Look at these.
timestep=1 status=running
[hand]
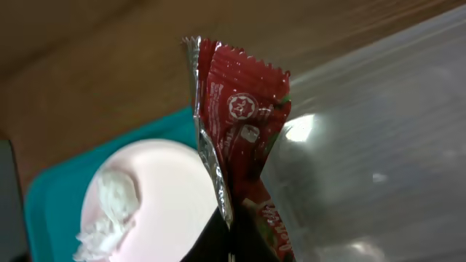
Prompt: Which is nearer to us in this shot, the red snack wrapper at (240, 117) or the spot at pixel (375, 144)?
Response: The red snack wrapper at (240, 117).

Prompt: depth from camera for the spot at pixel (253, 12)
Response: ~26.9 centimeters.

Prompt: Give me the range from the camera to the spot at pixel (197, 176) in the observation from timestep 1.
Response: ~24.9 centimeters.

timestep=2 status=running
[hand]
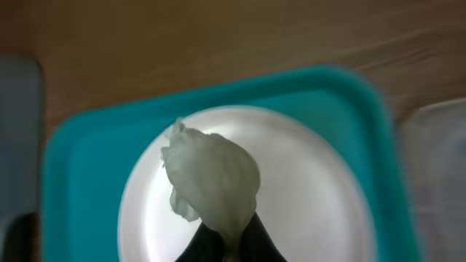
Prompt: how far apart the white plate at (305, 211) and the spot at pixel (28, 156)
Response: ~28.1 centimeters.

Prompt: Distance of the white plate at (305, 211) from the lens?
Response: ~17.1 centimeters.

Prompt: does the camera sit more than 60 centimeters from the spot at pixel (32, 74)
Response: No.

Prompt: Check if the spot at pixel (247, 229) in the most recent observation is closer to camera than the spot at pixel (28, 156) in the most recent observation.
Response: Yes.

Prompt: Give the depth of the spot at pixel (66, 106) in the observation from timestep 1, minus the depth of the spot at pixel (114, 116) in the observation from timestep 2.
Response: 9.3 centimeters.

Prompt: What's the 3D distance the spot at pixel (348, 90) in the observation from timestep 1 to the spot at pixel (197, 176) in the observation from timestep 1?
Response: ~17.6 centimeters.

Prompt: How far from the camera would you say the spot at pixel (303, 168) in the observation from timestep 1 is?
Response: ~23.4 centimeters.

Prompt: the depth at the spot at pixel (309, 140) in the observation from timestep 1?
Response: ~23.6 centimeters.

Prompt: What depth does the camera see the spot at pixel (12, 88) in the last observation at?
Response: ~24.5 centimeters.

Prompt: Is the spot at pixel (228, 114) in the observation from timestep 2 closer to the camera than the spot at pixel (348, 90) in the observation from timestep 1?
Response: Yes.

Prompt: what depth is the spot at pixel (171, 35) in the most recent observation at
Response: ~23.4 centimeters.

